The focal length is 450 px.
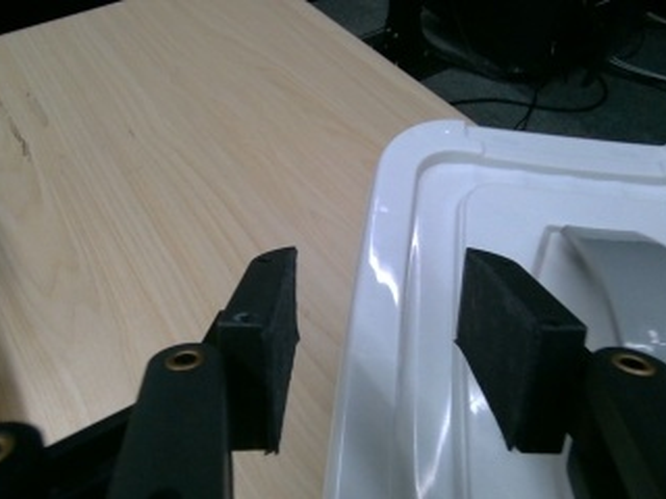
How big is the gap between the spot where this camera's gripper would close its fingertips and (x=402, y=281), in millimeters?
56

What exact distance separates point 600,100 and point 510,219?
68.06 inches

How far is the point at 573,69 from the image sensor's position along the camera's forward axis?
1657mm

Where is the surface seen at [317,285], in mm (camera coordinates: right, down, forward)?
(-11, 25, 311)

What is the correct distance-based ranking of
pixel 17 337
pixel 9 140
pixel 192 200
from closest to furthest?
pixel 17 337 < pixel 192 200 < pixel 9 140

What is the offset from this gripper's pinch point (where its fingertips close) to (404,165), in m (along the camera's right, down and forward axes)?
(0.021, -0.043, 0.081)

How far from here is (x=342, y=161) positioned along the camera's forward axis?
38.2 centimetres

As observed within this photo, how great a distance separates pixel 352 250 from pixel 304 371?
0.10m

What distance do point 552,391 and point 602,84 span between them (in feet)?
6.39

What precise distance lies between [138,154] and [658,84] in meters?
1.94

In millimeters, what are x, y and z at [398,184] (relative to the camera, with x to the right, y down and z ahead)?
(27, -27, 188)

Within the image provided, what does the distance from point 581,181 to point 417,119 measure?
0.781 ft

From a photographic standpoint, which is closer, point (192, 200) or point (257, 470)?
point (257, 470)

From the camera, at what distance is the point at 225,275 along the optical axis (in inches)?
12.37

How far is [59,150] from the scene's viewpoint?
0.38 m

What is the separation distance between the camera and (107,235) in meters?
0.33

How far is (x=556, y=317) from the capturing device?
71mm

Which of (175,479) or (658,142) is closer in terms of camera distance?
(175,479)

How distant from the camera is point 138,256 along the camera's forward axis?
322 millimetres

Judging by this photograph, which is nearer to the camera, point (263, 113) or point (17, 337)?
point (17, 337)

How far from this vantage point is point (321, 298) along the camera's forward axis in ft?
1.00

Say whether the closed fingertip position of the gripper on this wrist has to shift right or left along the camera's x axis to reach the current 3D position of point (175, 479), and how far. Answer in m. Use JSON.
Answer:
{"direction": "left", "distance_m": 0.026}

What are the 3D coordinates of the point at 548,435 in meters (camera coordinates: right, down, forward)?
(0.035, 0.030, 0.073)

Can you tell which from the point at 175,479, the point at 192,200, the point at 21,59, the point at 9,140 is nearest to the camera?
the point at 175,479

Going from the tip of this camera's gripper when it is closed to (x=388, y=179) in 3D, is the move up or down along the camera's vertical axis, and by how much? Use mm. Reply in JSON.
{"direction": "up", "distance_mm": 36}

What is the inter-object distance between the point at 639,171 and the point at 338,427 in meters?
0.17

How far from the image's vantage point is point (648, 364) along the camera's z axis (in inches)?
2.53
